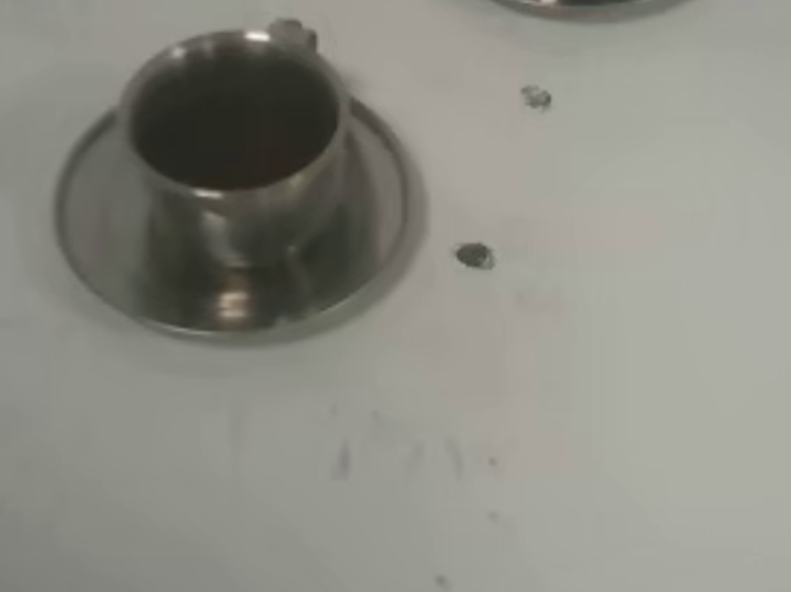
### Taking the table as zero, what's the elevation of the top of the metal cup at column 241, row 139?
4.4 cm

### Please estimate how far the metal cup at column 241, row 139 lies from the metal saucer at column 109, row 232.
4.2 cm

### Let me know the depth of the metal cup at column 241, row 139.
46.9 cm

